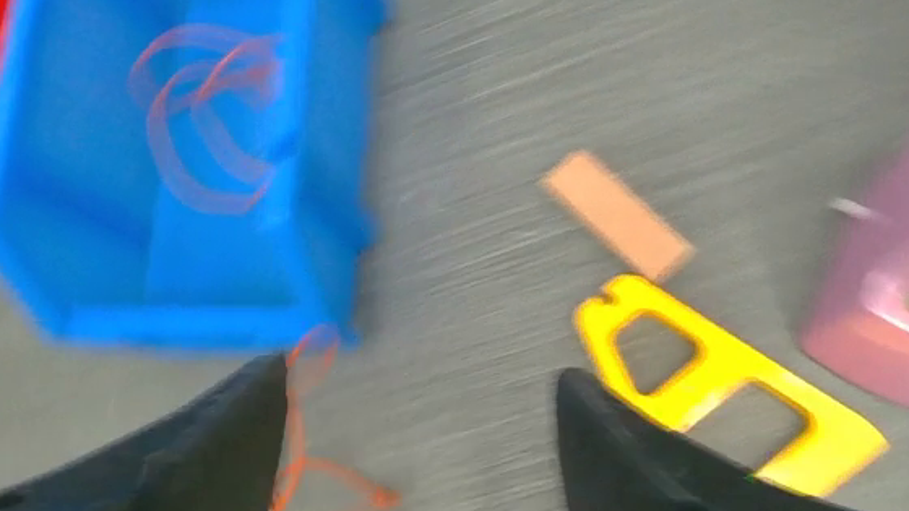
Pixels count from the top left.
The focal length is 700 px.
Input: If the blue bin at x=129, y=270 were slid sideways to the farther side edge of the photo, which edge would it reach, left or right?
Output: Right
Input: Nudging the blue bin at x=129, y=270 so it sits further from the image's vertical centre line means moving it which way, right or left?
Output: Left
